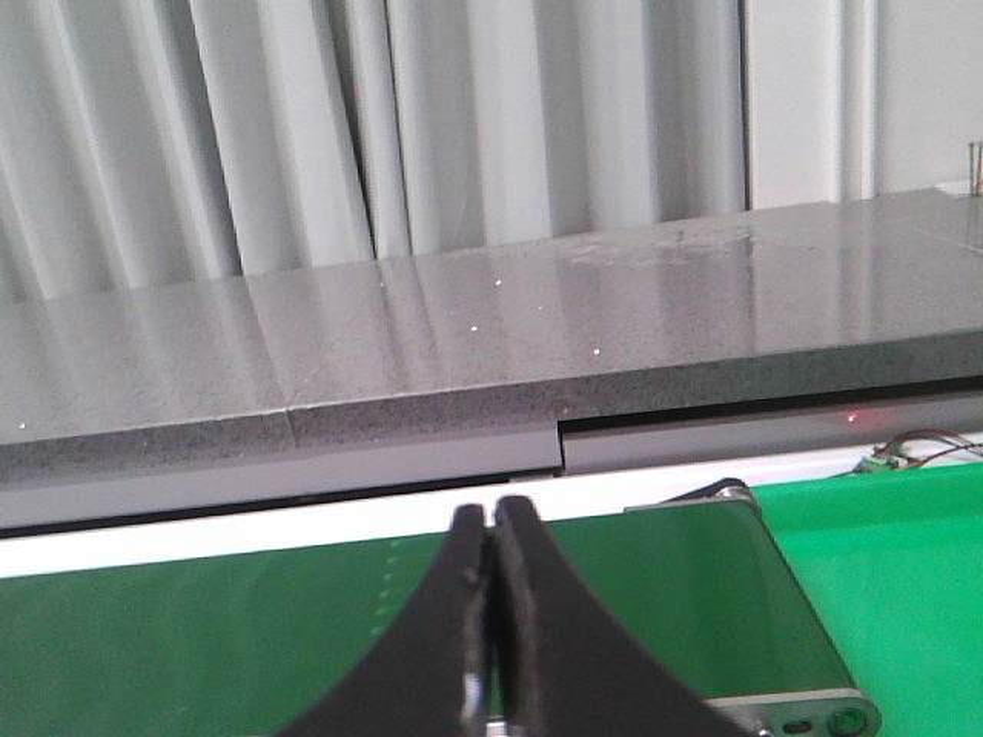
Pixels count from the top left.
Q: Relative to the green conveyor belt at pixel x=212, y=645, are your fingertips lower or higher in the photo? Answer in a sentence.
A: In the photo, the fingertips appear higher than the green conveyor belt at pixel x=212, y=645.
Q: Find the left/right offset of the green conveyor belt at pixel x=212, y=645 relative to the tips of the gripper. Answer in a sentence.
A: To be in line with the green conveyor belt at pixel x=212, y=645, the fingertips should slide 15 cm to the left.
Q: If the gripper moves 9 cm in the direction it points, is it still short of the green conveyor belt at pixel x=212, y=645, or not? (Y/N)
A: Y
